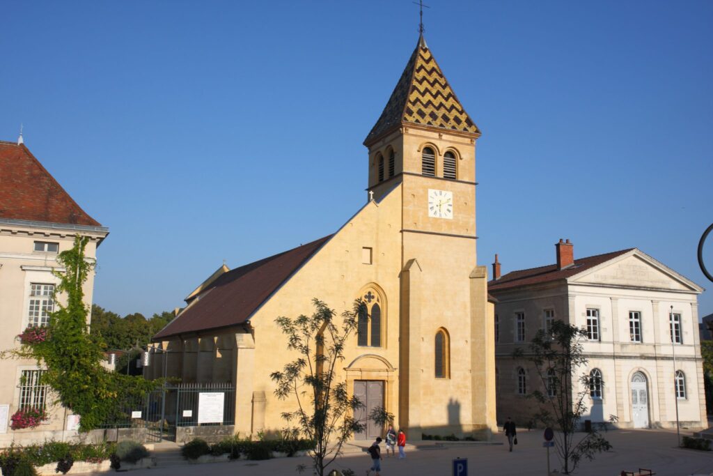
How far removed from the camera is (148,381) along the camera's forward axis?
2822 centimetres

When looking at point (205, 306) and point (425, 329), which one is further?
point (205, 306)

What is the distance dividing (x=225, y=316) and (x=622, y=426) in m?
24.6

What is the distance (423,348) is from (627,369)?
16.7 m

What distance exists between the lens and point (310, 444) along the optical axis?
28031 mm

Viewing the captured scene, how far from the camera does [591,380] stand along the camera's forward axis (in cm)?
2256

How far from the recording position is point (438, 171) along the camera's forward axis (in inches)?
1417

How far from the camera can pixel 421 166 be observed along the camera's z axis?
117ft

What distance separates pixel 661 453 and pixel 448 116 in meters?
19.4

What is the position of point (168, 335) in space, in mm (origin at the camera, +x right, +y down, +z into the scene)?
(-12121, 6273, 44188)

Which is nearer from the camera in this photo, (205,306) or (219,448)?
(219,448)

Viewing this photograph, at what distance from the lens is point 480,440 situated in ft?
110

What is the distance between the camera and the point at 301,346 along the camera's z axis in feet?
65.0

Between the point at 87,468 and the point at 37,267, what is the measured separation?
7.82 meters

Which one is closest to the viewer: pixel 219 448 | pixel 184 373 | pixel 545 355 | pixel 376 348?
pixel 545 355

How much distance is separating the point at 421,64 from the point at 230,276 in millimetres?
21837

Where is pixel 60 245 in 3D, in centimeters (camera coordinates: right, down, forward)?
(-1149, 30, 2669)

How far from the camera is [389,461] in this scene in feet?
87.8

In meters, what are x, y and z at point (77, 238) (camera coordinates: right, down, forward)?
(-10.79, 0.00, 26.58)

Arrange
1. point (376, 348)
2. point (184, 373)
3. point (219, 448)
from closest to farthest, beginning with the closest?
point (219, 448) → point (376, 348) → point (184, 373)

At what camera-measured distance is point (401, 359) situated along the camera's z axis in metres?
33.2

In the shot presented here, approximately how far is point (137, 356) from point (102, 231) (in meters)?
44.7

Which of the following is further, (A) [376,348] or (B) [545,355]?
(A) [376,348]
